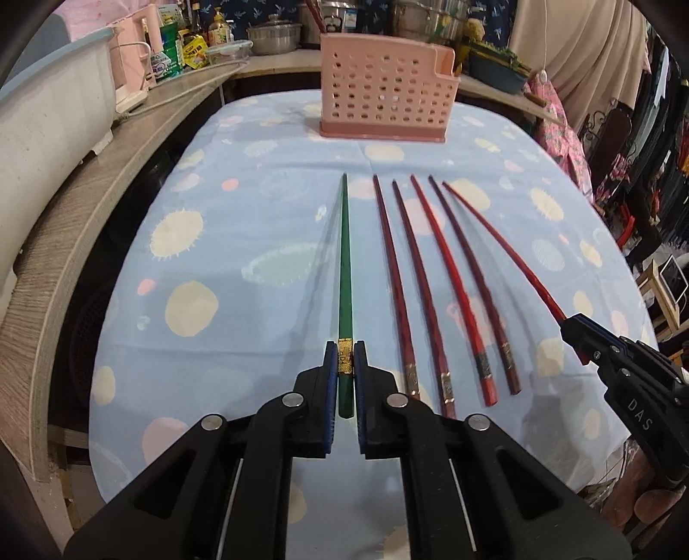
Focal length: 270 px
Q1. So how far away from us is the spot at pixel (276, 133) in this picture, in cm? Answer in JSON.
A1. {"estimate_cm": 32.5}

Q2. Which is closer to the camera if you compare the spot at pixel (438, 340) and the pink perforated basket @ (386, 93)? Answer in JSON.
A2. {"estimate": "spot at pixel (438, 340)"}

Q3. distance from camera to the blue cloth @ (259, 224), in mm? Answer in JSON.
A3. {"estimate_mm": 228}

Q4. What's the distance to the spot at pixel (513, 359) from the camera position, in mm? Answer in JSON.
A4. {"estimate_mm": 166}

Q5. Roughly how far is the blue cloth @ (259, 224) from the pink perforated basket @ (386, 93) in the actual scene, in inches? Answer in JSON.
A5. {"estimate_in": 9.0}

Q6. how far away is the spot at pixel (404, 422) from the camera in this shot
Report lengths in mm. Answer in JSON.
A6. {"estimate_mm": 66}

